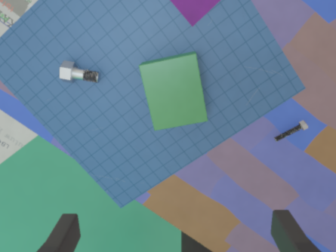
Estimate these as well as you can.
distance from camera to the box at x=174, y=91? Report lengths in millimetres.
348 mm
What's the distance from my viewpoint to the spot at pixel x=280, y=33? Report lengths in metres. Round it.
0.35 m
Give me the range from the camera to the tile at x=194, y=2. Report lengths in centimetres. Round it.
34 cm
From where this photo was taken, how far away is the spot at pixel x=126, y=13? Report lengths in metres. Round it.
0.35 m
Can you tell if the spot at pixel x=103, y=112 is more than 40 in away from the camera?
No
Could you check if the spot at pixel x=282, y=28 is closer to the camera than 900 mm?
Yes
